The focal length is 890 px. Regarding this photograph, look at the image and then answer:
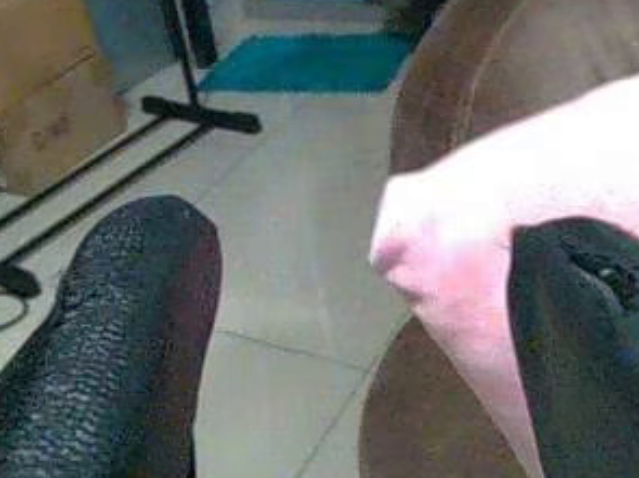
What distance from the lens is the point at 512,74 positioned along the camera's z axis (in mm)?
735

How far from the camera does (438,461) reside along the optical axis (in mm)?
681

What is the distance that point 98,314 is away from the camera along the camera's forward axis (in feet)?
0.235

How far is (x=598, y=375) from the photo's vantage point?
0.254 feet

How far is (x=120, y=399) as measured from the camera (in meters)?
0.065

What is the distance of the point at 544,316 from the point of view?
0.092m

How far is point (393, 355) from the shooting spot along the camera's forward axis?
0.803 m

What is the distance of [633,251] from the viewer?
8.4 cm

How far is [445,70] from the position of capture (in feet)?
2.459
